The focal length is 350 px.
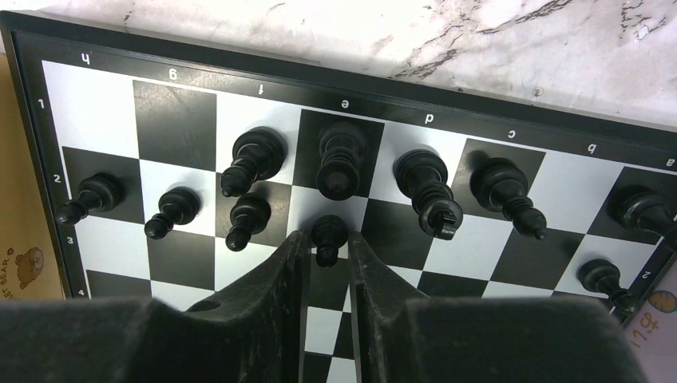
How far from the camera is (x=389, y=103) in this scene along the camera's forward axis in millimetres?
126

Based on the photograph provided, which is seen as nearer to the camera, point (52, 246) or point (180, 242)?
point (180, 242)

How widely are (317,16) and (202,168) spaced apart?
0.245 ft

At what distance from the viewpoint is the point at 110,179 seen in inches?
5.69

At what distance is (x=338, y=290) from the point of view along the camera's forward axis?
6.50 inches

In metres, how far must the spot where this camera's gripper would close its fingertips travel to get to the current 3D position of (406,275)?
0.042

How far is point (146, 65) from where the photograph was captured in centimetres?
12.4

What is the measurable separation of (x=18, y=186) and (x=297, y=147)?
12.7 cm

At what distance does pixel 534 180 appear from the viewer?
137 mm

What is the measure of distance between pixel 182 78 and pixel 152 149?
0.032m

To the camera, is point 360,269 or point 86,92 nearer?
point 360,269

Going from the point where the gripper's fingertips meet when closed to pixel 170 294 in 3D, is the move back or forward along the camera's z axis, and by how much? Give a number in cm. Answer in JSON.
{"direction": "forward", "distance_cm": 2.2}

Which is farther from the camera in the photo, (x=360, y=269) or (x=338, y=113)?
(x=338, y=113)

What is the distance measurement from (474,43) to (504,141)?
39mm

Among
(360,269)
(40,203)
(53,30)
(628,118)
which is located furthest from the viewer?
(40,203)

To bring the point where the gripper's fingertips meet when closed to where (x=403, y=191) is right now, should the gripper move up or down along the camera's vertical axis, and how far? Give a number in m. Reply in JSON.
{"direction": "up", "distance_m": 0.019}

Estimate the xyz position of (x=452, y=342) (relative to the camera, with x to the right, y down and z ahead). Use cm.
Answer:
(1.0, 1.4, 3.1)

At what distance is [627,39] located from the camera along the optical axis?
129 millimetres

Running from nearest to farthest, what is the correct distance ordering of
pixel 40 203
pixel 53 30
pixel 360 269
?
pixel 360 269, pixel 53 30, pixel 40 203

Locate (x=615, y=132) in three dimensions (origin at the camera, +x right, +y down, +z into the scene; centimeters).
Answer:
(10.3, -2.3, 12.8)

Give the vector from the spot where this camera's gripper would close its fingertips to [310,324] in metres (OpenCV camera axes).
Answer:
(-0.010, 0.047, 0.026)

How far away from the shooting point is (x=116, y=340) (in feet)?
0.105

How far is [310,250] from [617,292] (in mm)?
126

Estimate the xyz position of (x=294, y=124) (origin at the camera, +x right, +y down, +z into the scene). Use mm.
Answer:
(-17, -26, 131)

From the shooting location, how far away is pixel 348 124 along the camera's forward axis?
5.02 inches

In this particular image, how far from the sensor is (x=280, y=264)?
0.103 metres

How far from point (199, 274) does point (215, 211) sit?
36mm
